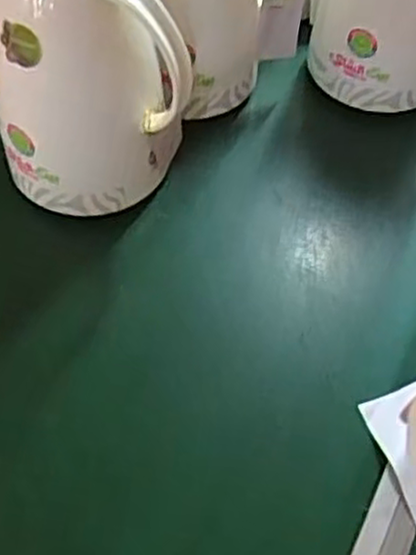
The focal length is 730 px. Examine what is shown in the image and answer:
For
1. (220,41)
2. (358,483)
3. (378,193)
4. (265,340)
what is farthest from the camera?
(220,41)

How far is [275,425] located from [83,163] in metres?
0.303

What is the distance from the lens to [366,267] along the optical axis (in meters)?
0.732

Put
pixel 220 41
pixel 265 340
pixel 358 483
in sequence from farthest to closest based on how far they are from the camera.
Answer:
pixel 220 41, pixel 265 340, pixel 358 483

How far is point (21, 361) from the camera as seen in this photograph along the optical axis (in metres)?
0.661

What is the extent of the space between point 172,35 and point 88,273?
0.231 metres

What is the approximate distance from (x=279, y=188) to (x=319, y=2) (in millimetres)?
230

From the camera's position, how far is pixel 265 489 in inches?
24.59

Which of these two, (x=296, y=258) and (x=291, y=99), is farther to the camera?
(x=291, y=99)

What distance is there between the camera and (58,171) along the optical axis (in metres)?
0.701

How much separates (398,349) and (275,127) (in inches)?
11.88

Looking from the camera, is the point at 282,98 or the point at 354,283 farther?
the point at 282,98

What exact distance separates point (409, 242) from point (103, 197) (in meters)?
0.313

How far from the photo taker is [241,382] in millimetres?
660

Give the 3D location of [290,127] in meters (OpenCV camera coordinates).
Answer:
(0.094, -0.167, 0.830)

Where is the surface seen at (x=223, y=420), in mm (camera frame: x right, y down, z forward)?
(14, 128, 645)

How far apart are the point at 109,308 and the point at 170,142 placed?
0.169m

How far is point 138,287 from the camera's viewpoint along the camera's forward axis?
0.706 metres

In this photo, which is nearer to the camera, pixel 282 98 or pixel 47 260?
pixel 47 260

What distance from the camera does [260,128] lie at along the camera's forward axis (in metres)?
0.832

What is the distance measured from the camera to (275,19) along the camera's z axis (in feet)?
2.669

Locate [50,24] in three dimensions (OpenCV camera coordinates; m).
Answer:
(-0.124, -0.200, 0.607)

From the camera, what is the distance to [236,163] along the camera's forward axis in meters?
0.804
